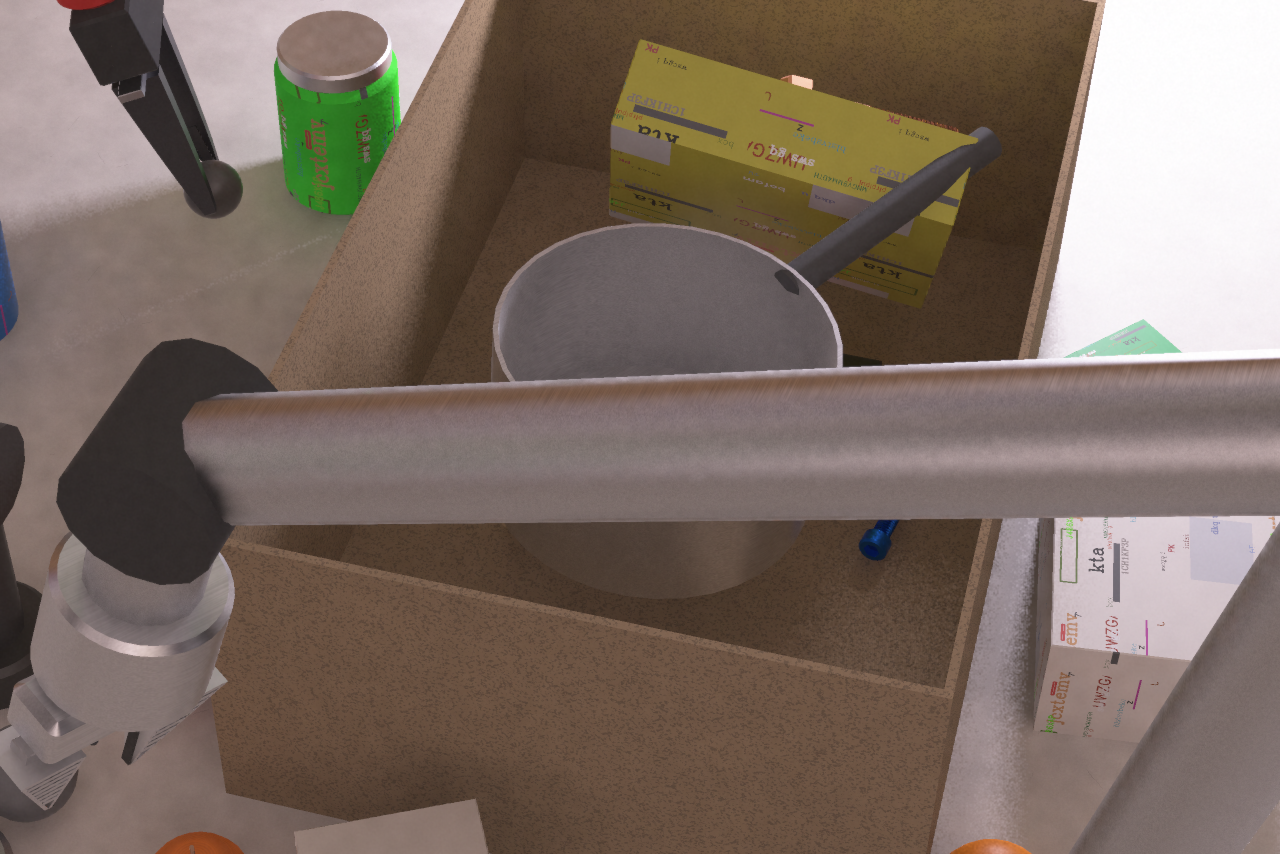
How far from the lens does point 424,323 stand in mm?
1681

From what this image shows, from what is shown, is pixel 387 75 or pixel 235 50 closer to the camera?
pixel 387 75

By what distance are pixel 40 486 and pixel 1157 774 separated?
0.97m

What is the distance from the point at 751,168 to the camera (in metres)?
1.55

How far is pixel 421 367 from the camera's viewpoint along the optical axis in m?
1.70

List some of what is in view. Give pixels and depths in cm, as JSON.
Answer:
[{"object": "box", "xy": [774, 165], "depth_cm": 155.1}]

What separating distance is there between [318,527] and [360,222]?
186 millimetres

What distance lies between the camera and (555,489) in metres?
0.85

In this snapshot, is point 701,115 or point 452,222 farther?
point 452,222

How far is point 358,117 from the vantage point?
1.76 meters

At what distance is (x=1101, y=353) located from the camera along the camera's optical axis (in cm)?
170.0

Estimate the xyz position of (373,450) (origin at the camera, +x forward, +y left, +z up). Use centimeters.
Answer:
(88.0, 9.2, -0.8)

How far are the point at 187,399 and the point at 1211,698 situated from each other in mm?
383

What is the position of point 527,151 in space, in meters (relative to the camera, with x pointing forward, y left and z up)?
(1.867, 0.082, 0.202)

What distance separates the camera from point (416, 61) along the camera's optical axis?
195.5 cm

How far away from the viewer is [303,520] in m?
0.91

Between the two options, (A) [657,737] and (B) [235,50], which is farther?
(B) [235,50]

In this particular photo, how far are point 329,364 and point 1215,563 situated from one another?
534 mm
